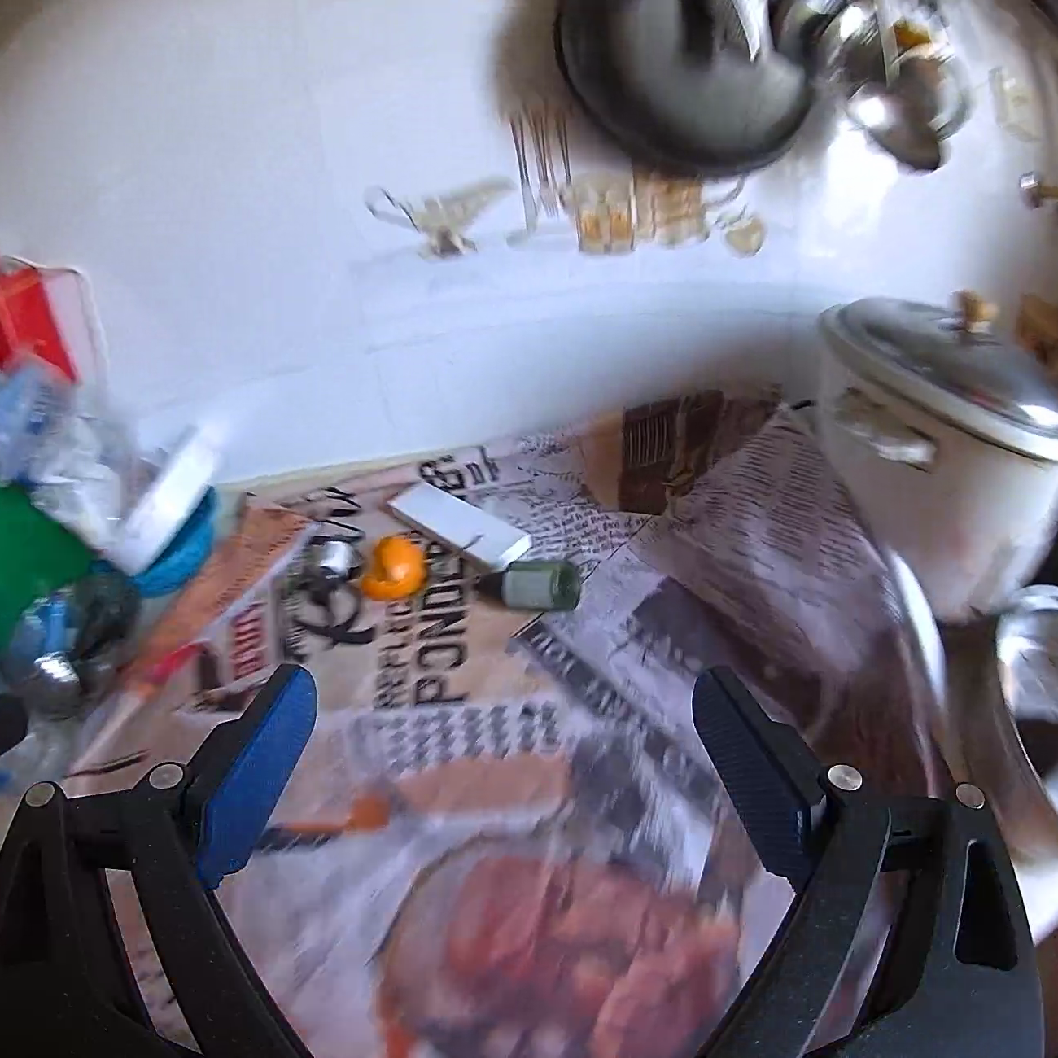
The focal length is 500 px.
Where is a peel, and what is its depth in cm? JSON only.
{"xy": [395, 567], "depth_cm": 41.4}
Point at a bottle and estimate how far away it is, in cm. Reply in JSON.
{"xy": [535, 587], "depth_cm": 37.4}
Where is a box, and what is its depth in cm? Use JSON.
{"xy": [457, 523], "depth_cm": 47.1}
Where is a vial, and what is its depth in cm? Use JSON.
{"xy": [332, 558], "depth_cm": 45.2}
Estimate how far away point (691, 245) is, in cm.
38.1
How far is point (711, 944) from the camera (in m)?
0.187
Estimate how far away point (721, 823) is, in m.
0.243
